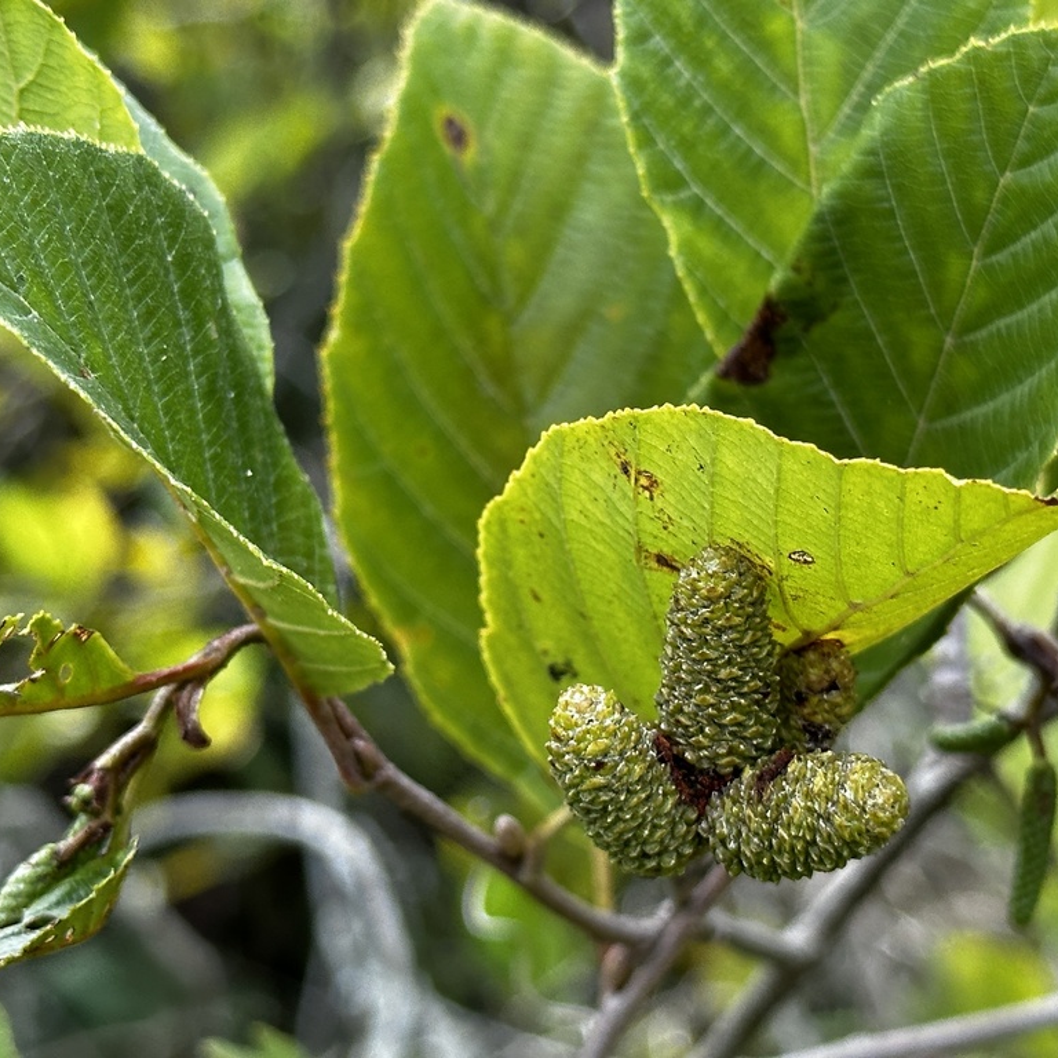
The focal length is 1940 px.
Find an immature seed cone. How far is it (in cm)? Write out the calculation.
Position in the image: (721, 663)
Opposite edges: (718, 547), (721, 770)
Apparent size = √((721 - 718)² + (770 - 547)²) = 223 px
True size ≈ 1.8 cm
Depth = focal length · true size / apparent size = 1940 · 1.8 / 223 = 15.7 cm
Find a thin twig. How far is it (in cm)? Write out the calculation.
Position in the image: (459, 828)
Opposite edges: (310, 710), (645, 941)
Apparent size = √((645 - 310)² + (941 - 710)²) = 407 px
True size ≈ 3.7 cm
Depth = focal length · true size / apparent size = 1940 · 3.7 / 407 = 17.6 cm
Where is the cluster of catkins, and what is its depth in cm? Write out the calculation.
Position in the image: (728, 745)
Opposite edges: (564, 692), (908, 805)
Apparent size = √((908 - 564)² + (805 - 692)²) = 362 px
True size ≈ 2.9 cm
Depth = focal length · true size / apparent size = 1940 · 2.9 / 362 = 15.5 cm
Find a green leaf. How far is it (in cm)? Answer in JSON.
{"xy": [696, 496], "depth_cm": 15.2}
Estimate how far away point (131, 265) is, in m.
0.162
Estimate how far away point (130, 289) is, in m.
0.162
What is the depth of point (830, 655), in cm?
16.1
